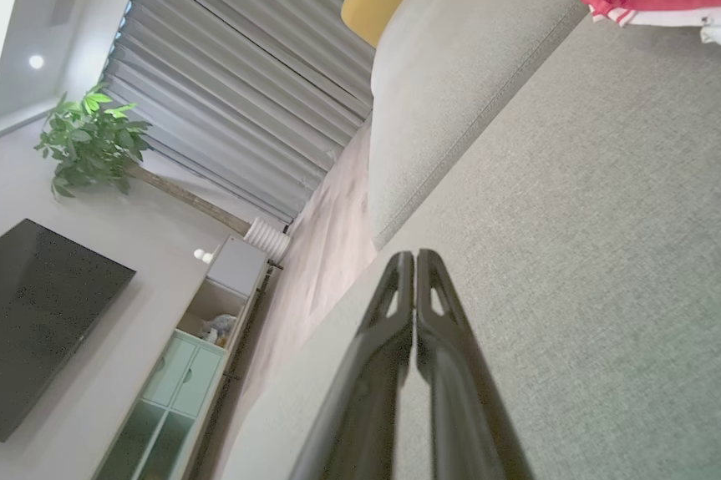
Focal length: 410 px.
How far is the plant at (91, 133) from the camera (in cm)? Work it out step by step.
Actual size ≈ 69.4 cm
Edge pixels: (89, 91), (95, 186)
Apparent size = √((95 − 89)² + (186 − 91)²) = 95 px
Depth = focal length × actual size / apparent size = 410 × 69.4 / 95 = 299.5 cm
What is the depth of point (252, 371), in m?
2.353
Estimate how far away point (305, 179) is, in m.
4.035
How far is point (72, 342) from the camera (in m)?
2.146
